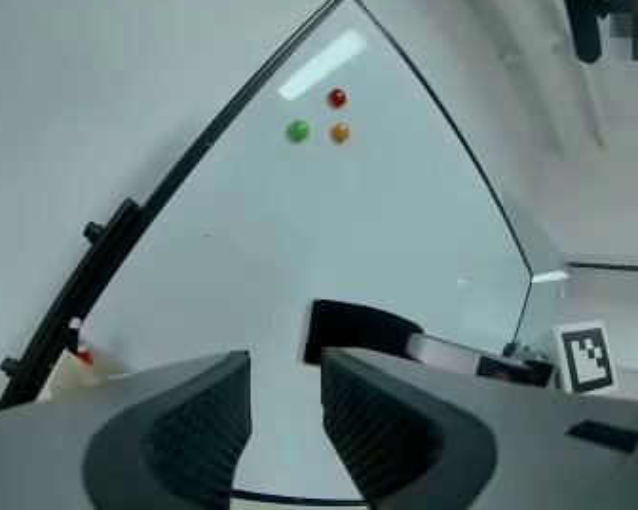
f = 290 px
Q: I want to know how far the point at x=483, y=342 is from the camera. In metres, please. Just the number.
A: 0.807
Q: distance camera the point at x=506, y=200
In metres, please. Just the number.
A: 1.530
Q: distance from camera to the point at x=272, y=194? In metres, please. Just the number.
A: 0.384
Q: Depth to the point at x=416, y=336, please. In metres, please. Just the number.
A: 0.234
Q: depth from camera for the point at x=226, y=406
In metres, please. Just the number.
A: 0.097
Q: distance camera the point at x=158, y=200
In metres, please. Just the number.
A: 0.299
Q: The point at x=325, y=237: less than 0.8 metres from camera?
A: Yep.
Q: Estimate the true distance between the point at x=325, y=237 and the point at x=506, y=200. In metres, please. Just the number.
A: 1.558
